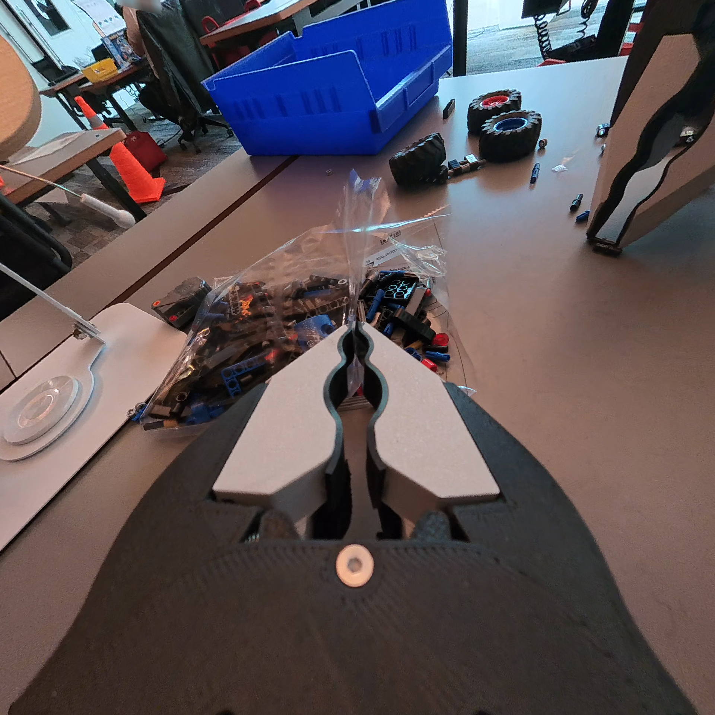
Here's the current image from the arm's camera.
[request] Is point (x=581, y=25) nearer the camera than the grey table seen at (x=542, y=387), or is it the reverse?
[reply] the grey table seen at (x=542, y=387)
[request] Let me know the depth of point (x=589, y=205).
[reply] 9.5 in
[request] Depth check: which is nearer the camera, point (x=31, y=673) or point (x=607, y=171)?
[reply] point (x=31, y=673)
